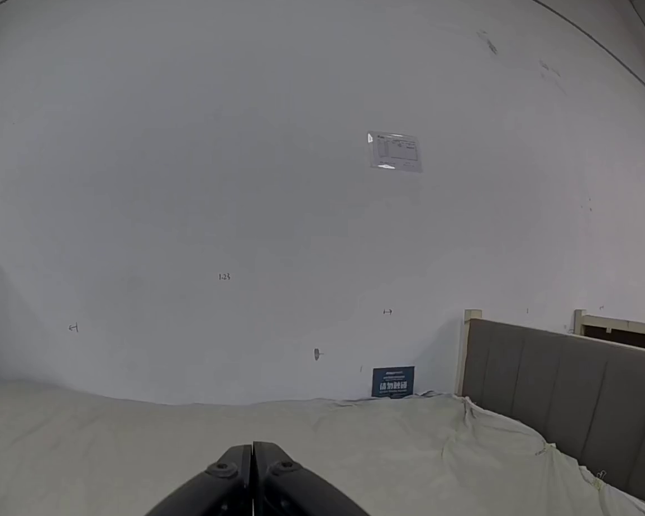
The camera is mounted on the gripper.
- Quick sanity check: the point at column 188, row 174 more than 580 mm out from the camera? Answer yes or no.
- Yes
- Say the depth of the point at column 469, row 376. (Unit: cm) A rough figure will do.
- 108 cm
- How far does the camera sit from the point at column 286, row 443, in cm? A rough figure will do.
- 73 cm
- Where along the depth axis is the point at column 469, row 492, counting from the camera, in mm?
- 495 mm
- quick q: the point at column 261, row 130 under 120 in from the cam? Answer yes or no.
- Yes
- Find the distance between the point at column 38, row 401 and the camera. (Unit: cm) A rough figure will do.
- 72 cm
